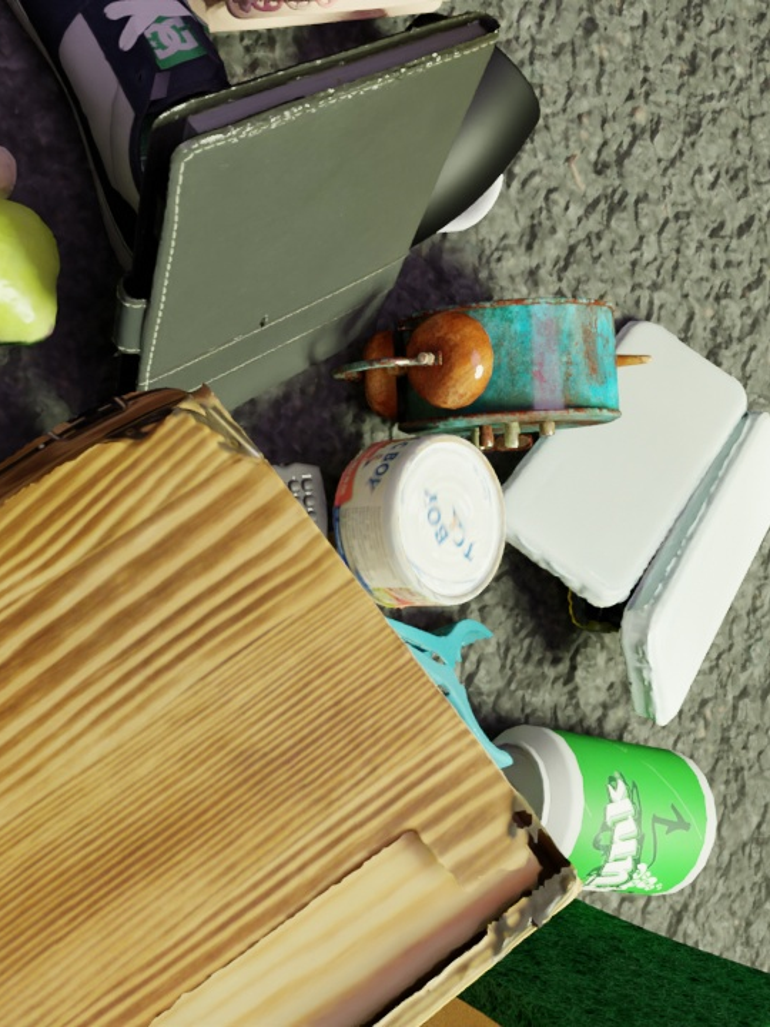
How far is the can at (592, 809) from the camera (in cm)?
76.3
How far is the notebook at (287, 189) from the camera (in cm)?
57.4
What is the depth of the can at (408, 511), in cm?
65.4
